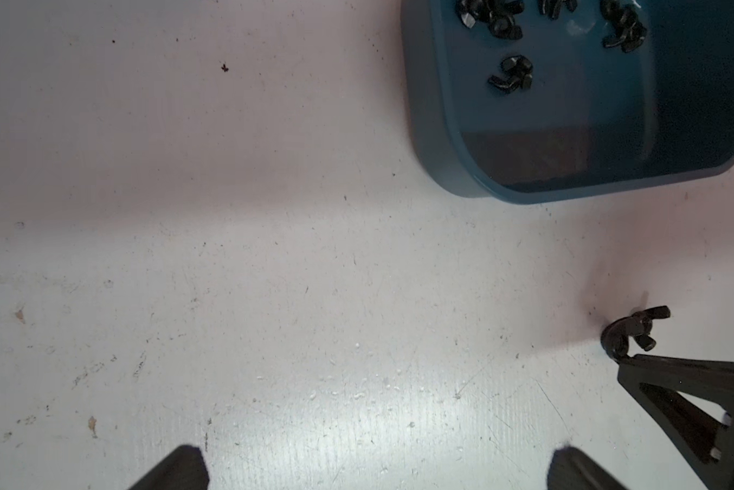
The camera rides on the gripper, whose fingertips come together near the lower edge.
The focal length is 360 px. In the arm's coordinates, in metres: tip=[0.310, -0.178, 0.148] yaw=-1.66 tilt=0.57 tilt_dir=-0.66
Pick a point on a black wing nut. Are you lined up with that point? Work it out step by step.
Black wing nut: pixel (632, 331)
Where the gripper would land: (303, 351)
Offset right in the image: about 0.265 m
Offset up in the image: about -0.003 m
Image right, in the arm's axes = (cos(yaw), sin(yaw)) = (cos(-1.66), sin(-1.66)) = (-0.089, -0.996)
Image up, in the arm's axes = (-sin(yaw), cos(yaw)) = (0.996, -0.089)
Move = offset right * image right + offset up * image up = 0.265 * (-0.089, -0.996) + (-0.003) * (0.996, -0.089) = (-0.027, -0.264) m
New position = tip + move = (0.310, -0.178) + (-0.027, -0.264) = (0.283, -0.442) m
Length of the move = sqrt((-0.027)^2 + (-0.264)^2) = 0.265 m
Lined up (within 0.02 m)? 0.265 >= 0.02, so no
